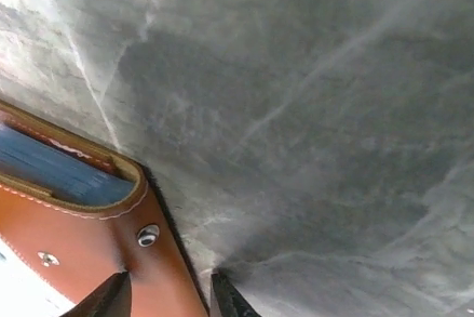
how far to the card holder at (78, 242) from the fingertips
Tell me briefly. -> Looks like 3.2 cm.
